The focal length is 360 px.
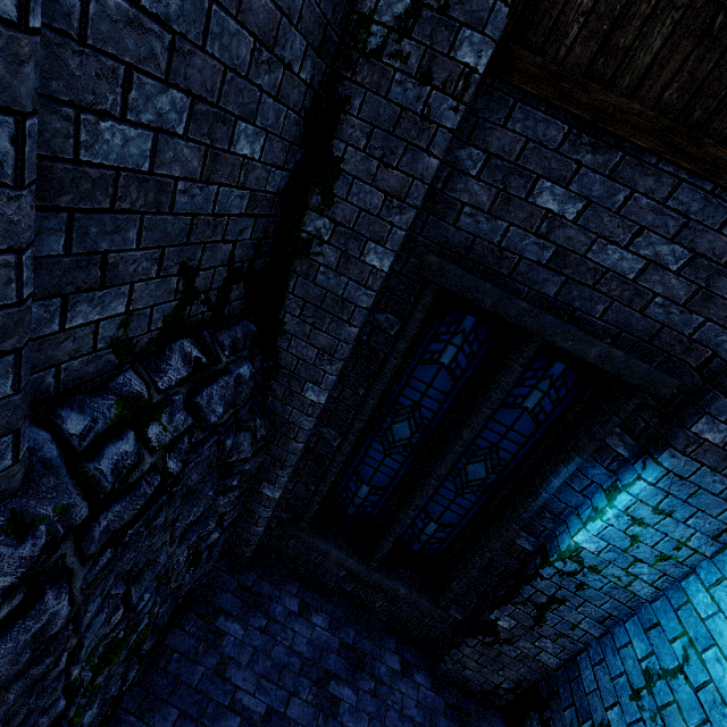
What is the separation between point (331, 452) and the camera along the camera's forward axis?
4.26 m

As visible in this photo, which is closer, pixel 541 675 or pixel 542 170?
pixel 542 170

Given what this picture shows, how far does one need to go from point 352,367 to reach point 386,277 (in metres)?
0.99

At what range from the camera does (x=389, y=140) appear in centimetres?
274

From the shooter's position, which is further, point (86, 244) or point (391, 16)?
point (391, 16)

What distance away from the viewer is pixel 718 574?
10.8ft

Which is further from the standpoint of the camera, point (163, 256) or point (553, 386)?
point (553, 386)

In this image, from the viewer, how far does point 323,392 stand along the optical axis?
3668 millimetres

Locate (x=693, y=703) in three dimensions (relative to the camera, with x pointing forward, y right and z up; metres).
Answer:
(3.00, 2.72, -2.81)

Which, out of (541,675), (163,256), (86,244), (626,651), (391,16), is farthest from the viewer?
(541,675)

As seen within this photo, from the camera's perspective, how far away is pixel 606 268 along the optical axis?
2949mm

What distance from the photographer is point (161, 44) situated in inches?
59.0

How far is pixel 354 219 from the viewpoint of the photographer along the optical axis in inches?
118

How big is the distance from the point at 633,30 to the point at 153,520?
15.5 feet

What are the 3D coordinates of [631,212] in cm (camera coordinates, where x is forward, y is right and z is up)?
(278, 205, 115)

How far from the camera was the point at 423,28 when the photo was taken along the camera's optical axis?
2.46 m

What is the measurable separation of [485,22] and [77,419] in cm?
344

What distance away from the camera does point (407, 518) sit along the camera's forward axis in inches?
165

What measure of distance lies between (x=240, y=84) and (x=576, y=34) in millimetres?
2302

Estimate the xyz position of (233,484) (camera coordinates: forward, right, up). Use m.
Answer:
(3.80, -1.36, -1.27)

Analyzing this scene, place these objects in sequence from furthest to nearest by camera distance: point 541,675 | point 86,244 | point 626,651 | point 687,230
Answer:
1. point 541,675
2. point 626,651
3. point 687,230
4. point 86,244

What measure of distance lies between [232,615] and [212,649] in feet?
1.26

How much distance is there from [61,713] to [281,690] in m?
2.30
